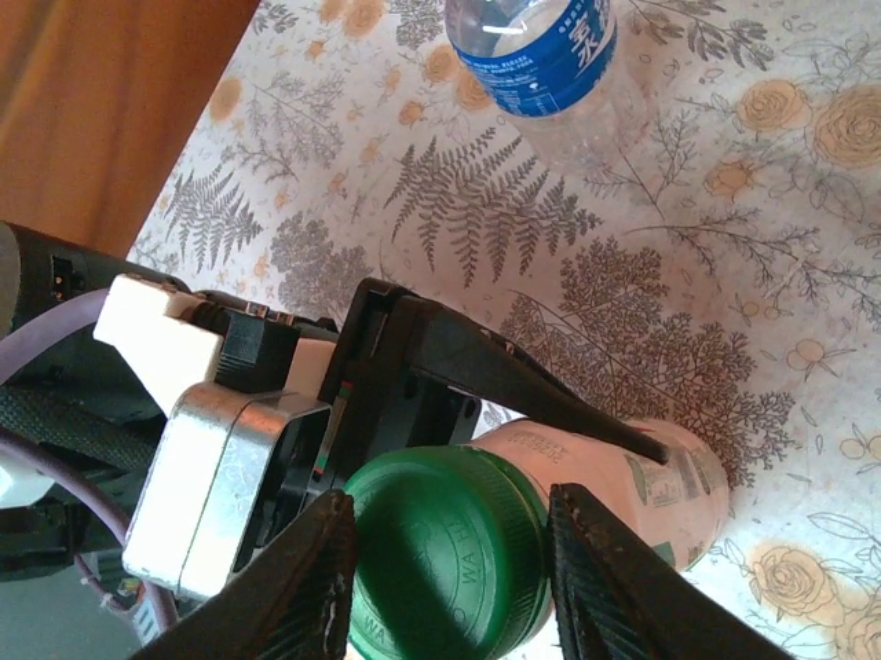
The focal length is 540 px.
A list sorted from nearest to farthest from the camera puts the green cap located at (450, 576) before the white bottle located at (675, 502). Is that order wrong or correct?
correct
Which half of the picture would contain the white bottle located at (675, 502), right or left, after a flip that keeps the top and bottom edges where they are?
left
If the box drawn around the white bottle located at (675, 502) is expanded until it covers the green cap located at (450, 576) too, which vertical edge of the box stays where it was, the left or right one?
right
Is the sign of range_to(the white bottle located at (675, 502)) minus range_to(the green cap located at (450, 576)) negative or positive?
positive
